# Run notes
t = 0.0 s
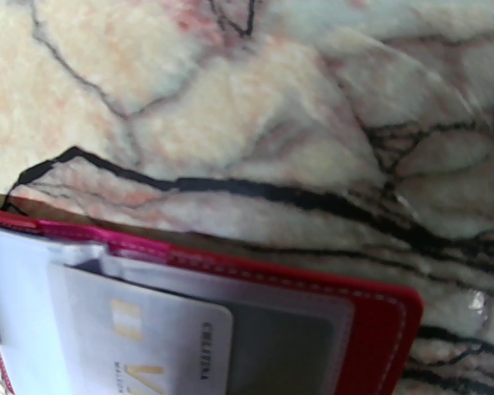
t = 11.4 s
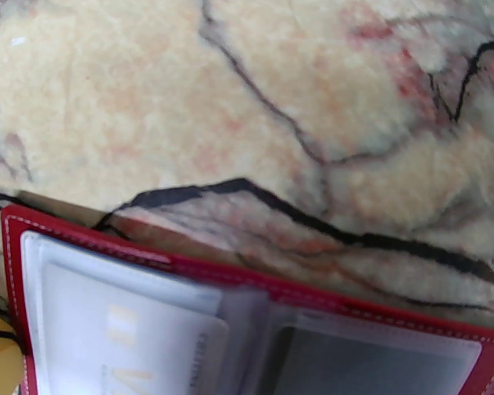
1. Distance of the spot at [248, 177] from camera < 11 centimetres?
yes
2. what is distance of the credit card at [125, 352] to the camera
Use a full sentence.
From the lens, the credit card at [125, 352] is about 9.3 centimetres away.
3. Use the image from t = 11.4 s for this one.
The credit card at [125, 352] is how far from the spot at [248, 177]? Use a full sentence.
Measured point to point, the spot at [248, 177] and the credit card at [125, 352] are 5.7 centimetres apart.
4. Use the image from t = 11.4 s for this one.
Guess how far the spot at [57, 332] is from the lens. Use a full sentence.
The spot at [57, 332] appears at a camera distance of 9.7 centimetres.
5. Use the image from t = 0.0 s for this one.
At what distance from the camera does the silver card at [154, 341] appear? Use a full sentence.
The camera is separated from the silver card at [154, 341] by 8.7 centimetres.
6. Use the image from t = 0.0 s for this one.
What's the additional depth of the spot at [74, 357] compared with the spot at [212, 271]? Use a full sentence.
The additional distance from the camera to the spot at [74, 357], beyond the spot at [212, 271], is 2.1 centimetres.
